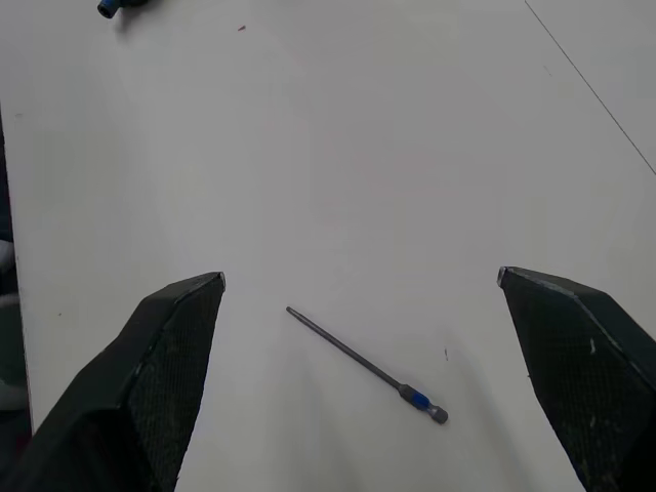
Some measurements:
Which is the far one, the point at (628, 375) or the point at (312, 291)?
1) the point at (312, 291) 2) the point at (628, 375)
1

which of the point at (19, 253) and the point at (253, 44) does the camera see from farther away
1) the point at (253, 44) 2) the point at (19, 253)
1

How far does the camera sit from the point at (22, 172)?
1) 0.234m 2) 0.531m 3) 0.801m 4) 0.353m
1

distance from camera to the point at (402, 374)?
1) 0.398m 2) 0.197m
2

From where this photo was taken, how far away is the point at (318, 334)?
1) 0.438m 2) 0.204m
2

